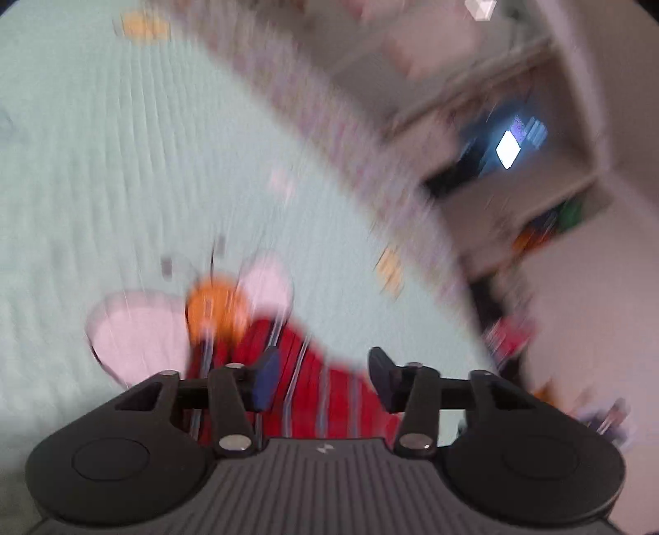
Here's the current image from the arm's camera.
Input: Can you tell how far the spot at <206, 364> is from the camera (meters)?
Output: 0.179
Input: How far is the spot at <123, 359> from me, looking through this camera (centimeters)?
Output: 13.7
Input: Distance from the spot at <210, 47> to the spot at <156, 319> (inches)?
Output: 18.2
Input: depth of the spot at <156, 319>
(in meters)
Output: 0.165
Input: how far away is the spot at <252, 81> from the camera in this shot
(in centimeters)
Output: 43.2
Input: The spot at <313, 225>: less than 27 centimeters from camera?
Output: No.
